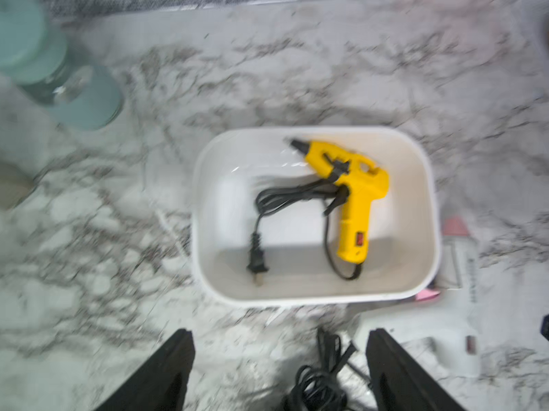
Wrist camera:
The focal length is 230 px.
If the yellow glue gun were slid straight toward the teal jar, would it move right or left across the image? Left
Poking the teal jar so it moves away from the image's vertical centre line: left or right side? Right
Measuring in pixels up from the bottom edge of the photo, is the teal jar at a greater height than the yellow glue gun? Yes
